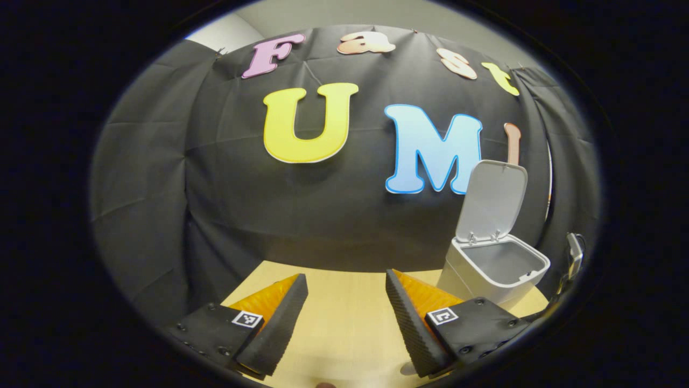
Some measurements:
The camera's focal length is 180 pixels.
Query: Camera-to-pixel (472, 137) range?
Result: around 466 millimeters
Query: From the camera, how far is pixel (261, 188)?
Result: around 565 millimeters
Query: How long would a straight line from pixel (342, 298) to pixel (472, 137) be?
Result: around 803 millimeters
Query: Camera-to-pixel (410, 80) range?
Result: around 495 millimeters
